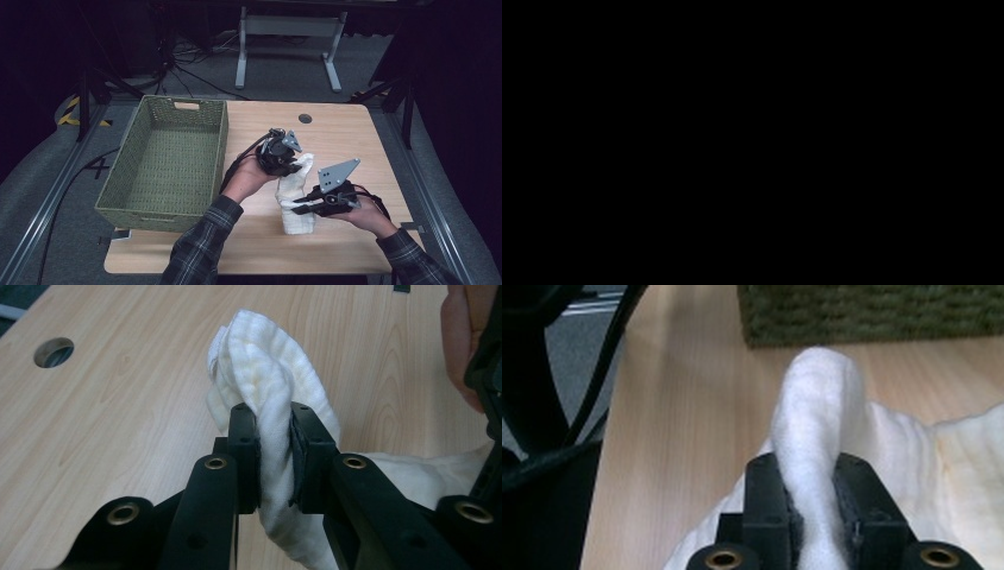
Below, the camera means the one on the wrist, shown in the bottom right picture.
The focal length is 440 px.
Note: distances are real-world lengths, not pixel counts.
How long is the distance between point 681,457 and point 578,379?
107.2 centimetres

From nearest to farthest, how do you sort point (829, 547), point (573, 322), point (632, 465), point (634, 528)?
1. point (829, 547)
2. point (634, 528)
3. point (632, 465)
4. point (573, 322)

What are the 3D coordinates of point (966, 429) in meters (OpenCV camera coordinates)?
(0.112, 0.001, 0.227)

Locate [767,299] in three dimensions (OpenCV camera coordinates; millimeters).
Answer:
(10, -80, 282)

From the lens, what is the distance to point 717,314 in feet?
1.093

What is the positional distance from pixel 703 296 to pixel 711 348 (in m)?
0.058

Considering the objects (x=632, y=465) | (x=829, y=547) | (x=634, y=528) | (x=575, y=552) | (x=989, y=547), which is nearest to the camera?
(x=829, y=547)

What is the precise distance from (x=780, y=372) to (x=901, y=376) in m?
0.078

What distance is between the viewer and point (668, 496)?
245mm

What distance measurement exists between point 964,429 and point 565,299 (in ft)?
0.934

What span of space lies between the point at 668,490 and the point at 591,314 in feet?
4.173

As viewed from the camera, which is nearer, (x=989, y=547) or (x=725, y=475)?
(x=989, y=547)

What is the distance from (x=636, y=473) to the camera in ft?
0.839

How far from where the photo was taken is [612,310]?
1.384 metres

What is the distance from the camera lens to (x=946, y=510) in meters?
0.213

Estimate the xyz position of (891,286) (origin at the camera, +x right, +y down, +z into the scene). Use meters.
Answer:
(0.085, -0.086, 0.272)

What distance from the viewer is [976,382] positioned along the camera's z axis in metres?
0.275

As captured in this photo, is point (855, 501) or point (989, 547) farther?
point (989, 547)

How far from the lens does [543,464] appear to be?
339 millimetres

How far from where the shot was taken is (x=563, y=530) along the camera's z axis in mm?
310

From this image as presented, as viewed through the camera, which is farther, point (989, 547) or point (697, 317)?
point (697, 317)

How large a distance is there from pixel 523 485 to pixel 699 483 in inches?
6.09

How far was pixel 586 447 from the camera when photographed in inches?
14.17
